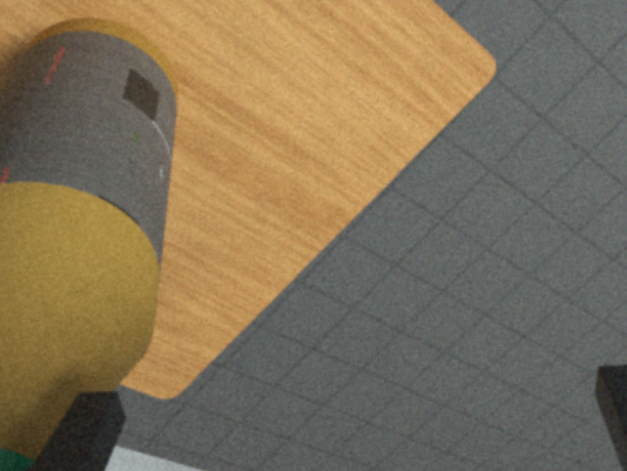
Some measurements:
1. I want to know how far the spot at pixel (404, 87) is from the camera. Reply in plain English.
Estimated at 334 mm.
2. I'd like the distance from the camera to the bottle seen at (35, 263). Reply in plain English.
That's 182 mm.
3. Please report the distance between the lens and the spot at pixel (546, 395). Reply in plain English.
504 mm, roughly.
4. Now find how far the bottle seen at (35, 263) is from the spot at pixel (4, 64). Reply in plain English.
163 mm or so.
